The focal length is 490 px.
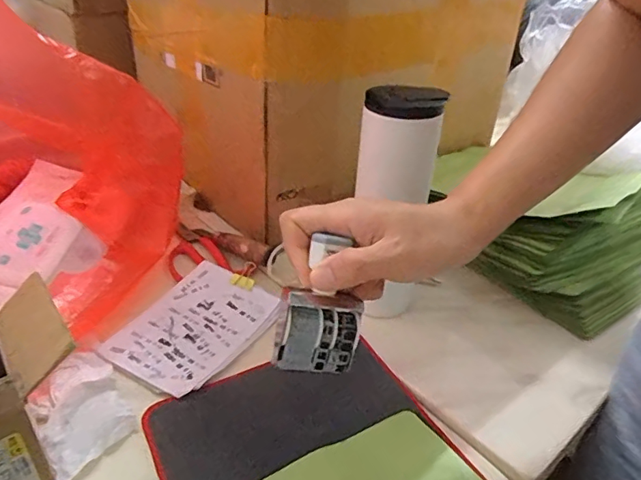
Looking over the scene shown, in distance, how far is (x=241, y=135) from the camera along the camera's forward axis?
1.774 ft

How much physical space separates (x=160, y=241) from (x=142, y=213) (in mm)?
50

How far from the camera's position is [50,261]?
501 mm

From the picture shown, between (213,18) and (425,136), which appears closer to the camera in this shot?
(425,136)

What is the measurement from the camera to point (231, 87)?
20.53 inches

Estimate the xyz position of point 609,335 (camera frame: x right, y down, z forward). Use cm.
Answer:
(28.2, 9.3, 48.3)

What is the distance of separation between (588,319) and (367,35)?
36.5 cm

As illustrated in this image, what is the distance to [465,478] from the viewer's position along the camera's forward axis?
353mm

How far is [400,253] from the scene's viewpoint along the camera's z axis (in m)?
0.276

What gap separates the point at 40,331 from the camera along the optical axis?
0.961 ft

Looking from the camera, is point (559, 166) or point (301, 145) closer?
point (559, 166)

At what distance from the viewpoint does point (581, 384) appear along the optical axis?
17.20 inches

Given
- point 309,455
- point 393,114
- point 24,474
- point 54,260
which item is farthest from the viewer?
point 54,260

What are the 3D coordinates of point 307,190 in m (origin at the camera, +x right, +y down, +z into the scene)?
(-0.015, -0.055, 0.553)

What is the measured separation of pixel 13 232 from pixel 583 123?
1.742 feet

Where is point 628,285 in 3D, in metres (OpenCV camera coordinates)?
(0.325, 0.048, 0.521)

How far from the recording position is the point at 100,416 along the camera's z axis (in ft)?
1.248

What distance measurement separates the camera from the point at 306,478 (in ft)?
1.123

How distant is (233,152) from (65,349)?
32.6cm

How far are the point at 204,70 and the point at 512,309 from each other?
432 mm

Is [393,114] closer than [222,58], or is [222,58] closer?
[393,114]

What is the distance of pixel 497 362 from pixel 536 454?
3.89 inches

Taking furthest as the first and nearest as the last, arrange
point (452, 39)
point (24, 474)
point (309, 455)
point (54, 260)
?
point (452, 39) > point (54, 260) > point (309, 455) > point (24, 474)
